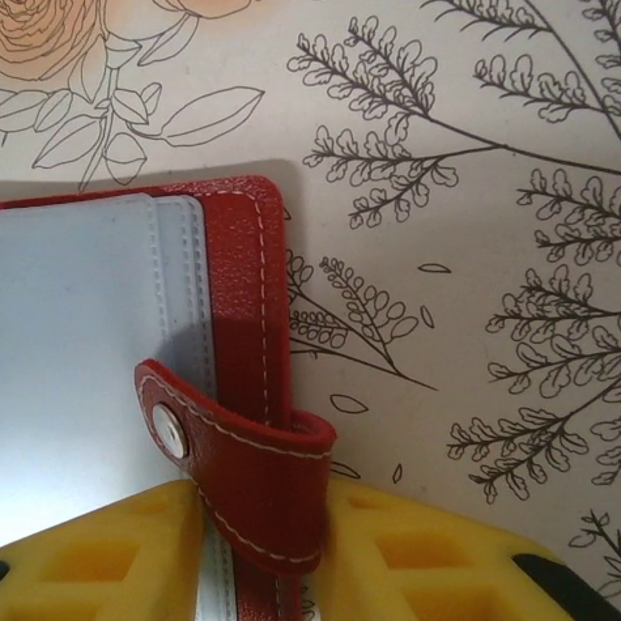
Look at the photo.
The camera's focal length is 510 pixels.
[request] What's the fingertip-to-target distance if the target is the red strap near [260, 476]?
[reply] 20 millimetres
